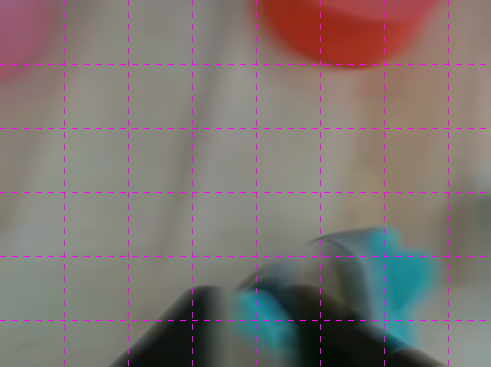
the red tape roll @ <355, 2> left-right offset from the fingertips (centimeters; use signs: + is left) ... -3
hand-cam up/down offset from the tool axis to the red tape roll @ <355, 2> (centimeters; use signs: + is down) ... -7
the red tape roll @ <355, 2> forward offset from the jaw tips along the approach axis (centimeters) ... 6
